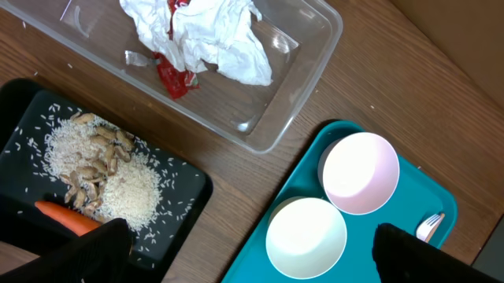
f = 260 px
Measure the sideways offset of the carrot from the jaws. Answer in cm.

Relative to the jaws, the side-to-side position of the carrot is 22.6 cm to the left.

Find: distance between gripper tips and the black tray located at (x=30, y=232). Answer in cm.

From the fingertips, the distance to the black tray comes to 37.8 cm.

What's the approach distance from the fingertips to the carrot, in cm?

Depth-wise, along the approach, the carrot lies in front of the fingers by 18.1 cm.

